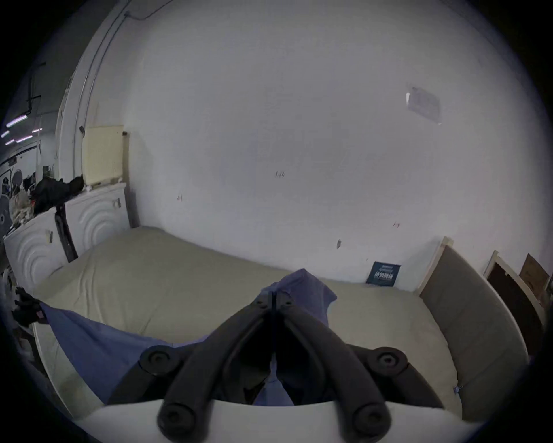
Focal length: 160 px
Q: Pick the farther one: the spot at 379,330 or the spot at 227,97.
A: the spot at 227,97
Q: in the picture how much farther away the spot at 244,221 is than the spot at 373,233
A: 6.0 inches
Q: the depth at the spot at 185,194?
A: 36.1 inches
Q: does the spot at 318,265 exceed 10 inches in distance from the camera
A: yes
Q: Work out how far the spot at 289,97 is from the camera's viewpoint.
A: 24.0 inches
